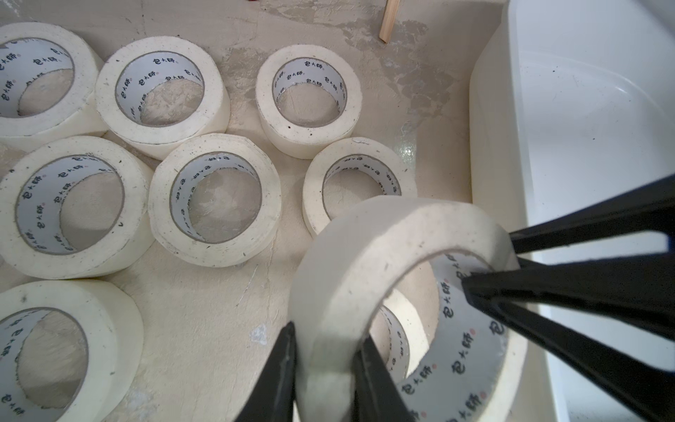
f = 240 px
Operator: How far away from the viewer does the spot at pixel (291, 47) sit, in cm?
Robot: 25.8
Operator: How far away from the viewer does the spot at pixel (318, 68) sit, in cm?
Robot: 26.8
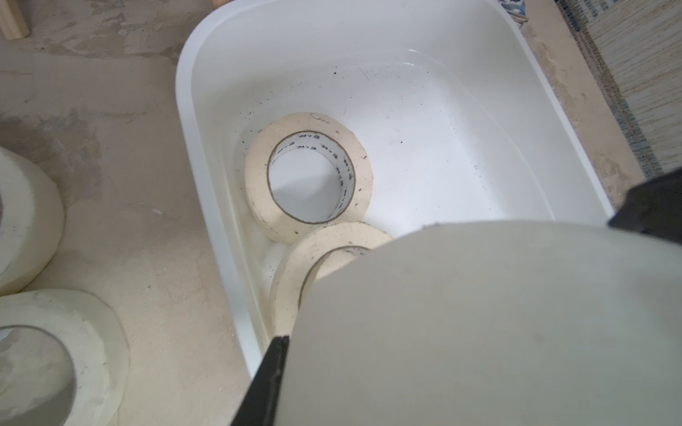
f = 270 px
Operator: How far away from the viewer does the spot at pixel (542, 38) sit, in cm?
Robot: 42.7
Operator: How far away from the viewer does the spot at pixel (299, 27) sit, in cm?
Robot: 22.1
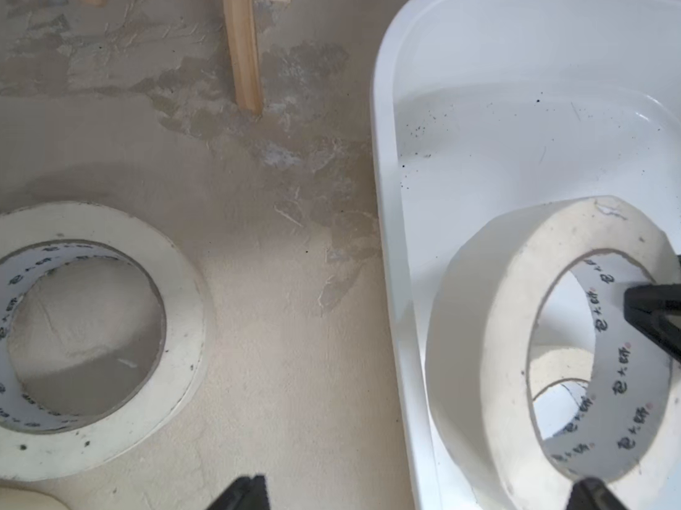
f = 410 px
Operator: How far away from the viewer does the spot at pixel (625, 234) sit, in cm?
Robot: 14.3
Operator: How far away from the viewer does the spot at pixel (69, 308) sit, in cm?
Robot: 24.6
